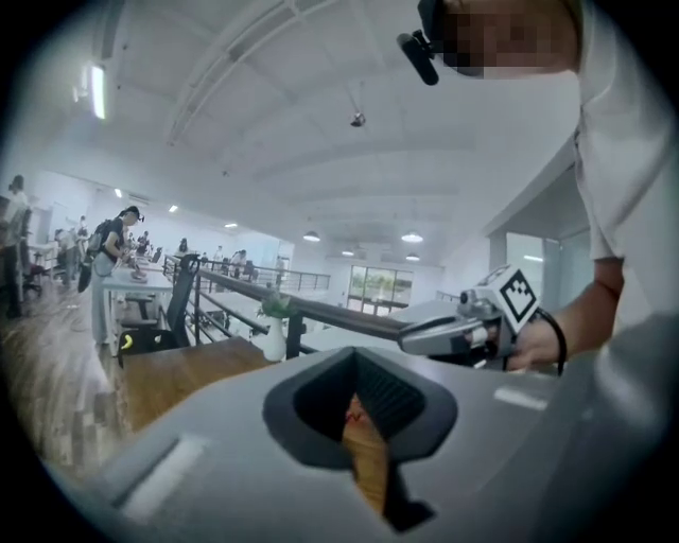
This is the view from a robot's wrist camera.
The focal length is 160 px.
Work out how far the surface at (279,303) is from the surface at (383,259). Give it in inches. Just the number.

188.5

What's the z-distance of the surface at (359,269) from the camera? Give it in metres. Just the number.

5.243

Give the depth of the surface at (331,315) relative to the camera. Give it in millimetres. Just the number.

612

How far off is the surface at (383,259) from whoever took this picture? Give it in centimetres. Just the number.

511.2

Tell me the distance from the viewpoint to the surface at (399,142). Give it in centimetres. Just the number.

227.8

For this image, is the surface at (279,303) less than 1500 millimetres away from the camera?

Yes.

